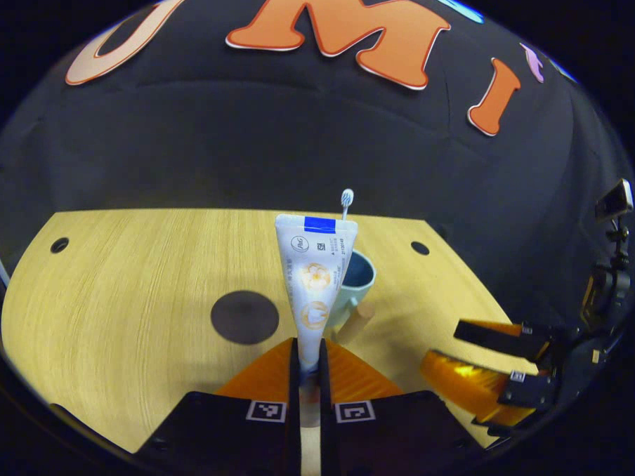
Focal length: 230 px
Query: Tell me: the spot at column 253, row 165 or the spot at column 148, row 356, which is nearer the camera?
Result: spot at column 148, row 356
Query: Compare the depth of the spot at column 237, row 406 and the spot at column 497, row 272. Which is farther?
Result: spot at column 497, row 272
Query: What is the distance between the spot at column 253, row 165 and the spot at column 404, row 122, measured point to point (centimetres)?
Result: 32.7
Query: Compute the depth of the spot at column 485, row 264 in camera coordinates. [centimetres]
Result: 92.0
Query: Report the depth value at the spot at column 404, row 122. [centimetres]
Result: 39.2
